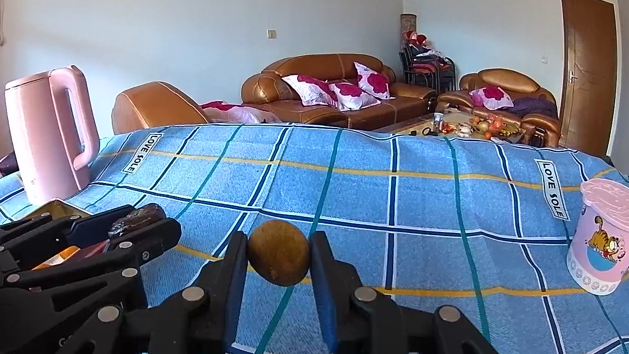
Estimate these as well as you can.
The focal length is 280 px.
The span of the small tan round fruit near (278,251) from edge to edge is 2.8 cm.
The scene depth at the small tan round fruit near (278,251) is 10.7 cm.
